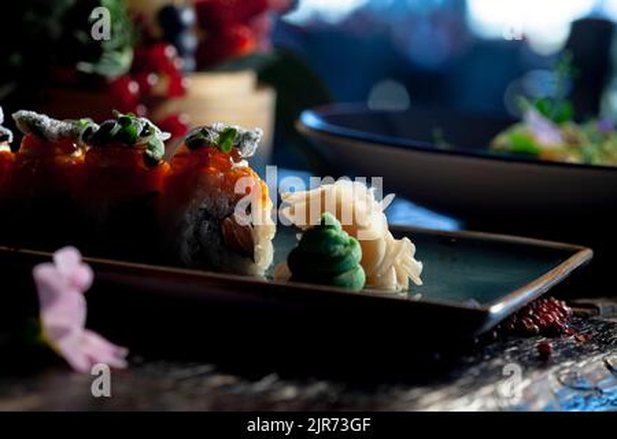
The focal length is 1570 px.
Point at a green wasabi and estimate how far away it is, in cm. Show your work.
Position in the image: (328, 257)
Edges: (299, 243), (365, 276)
Apparent size = sqrt((365 - 299)^2 + (276 - 243)^2) = 74 px
Real size: about 2.6 cm
Depth = focal length * real size / apparent size = 1570 * 2.6 / 74 = 55.2 cm
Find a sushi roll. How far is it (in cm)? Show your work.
Position in the image: (217, 203)
Edges: (209, 125), (225, 270)
Apparent size = sqrt((225 - 209)^2 + (270 - 125)^2) = 146 px
Real size: about 5.5 cm
Depth = focal length * real size / apparent size = 1570 * 5.5 / 146 = 59.1 cm
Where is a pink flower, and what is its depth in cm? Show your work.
Position in the image: (71, 313)
Edges: (54, 254), (91, 368)
Apparent size = sqrt((91 - 54)^2 + (368 - 254)^2) = 120 px
Real size: about 3.6 cm
Depth = focal length * real size / apparent size = 1570 * 3.6 / 120 = 47.1 cm
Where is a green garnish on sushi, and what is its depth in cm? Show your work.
Position in the image: (132, 136)
Edges: (99, 128), (163, 144)
Apparent size = sqrt((163 - 99)^2 + (144 - 128)^2) = 66 px
Real size: about 2.5 cm
Depth = focal length * real size / apparent size = 1570 * 2.5 / 66 = 59.5 cm
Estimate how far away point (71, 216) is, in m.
0.600
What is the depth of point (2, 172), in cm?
60.8
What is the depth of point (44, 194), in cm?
60.1
